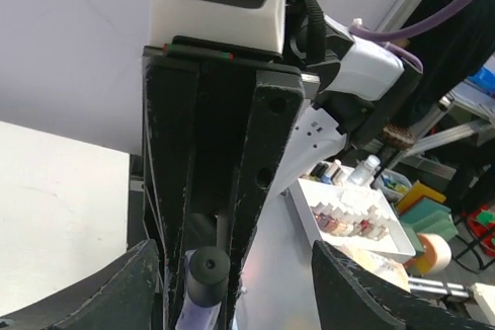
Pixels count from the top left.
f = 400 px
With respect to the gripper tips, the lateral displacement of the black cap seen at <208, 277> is 0.4 inches to the left.
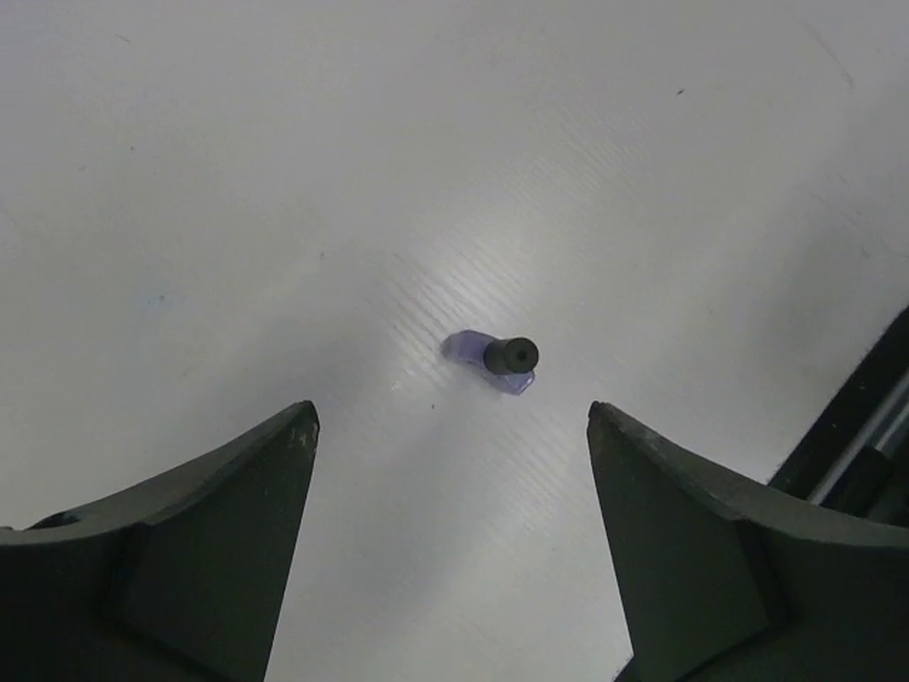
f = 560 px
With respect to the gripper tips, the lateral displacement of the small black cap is 0.8 inches to the right.
